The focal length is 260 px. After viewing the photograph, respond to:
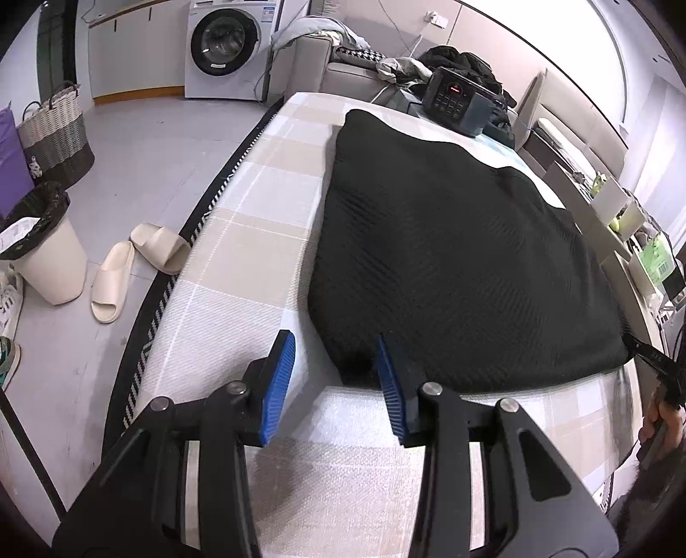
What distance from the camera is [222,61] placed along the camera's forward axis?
1355 mm

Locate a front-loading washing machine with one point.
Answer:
(223,44)

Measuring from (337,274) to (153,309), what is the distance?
2.352 ft

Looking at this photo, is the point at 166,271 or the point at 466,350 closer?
the point at 466,350

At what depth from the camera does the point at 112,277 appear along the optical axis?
2.025 ft

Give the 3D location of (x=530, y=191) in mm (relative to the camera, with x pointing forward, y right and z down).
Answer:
(398, 377, -156)

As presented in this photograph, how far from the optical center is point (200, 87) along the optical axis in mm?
1505

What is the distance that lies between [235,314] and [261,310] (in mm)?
18

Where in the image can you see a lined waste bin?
[43, 253]

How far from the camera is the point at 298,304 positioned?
7.01 inches

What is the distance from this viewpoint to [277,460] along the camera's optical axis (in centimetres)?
11.6

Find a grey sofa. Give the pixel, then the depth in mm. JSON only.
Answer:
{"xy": [326, 64], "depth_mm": 1273}

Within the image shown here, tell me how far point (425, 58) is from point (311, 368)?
2531 millimetres

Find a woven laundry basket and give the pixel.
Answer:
(56, 133)

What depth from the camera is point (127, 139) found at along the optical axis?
1.198 meters

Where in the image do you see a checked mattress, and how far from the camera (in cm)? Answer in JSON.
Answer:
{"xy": [257, 206], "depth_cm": 22.4}

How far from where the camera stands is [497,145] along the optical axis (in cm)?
106.7

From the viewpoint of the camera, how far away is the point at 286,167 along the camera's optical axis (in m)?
0.271

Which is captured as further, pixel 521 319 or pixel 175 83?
pixel 175 83

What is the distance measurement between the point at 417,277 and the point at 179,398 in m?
0.193

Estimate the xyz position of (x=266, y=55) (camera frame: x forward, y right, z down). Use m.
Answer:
(1.354, -0.490, -1.515)
